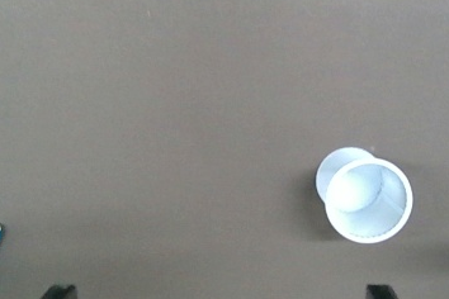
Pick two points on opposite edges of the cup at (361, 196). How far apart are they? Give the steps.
Physical size: about 11.1 cm
Opposite edges: (318, 175), (406, 219)
Apparent size = sqrt((406 - 318)^2 + (219 - 175)^2) = 98 px
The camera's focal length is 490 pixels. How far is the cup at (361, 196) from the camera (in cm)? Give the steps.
Depth = focal length * physical size / apparent size = 490 * 11.1 / 98 = 55.5 cm
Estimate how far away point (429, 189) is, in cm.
60.3
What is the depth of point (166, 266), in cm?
61.6
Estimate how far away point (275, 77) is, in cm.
58.1
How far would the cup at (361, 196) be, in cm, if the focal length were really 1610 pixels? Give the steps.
Depth = focal length * physical size / apparent size = 1610 * 11.1 / 98 = 182.4 cm
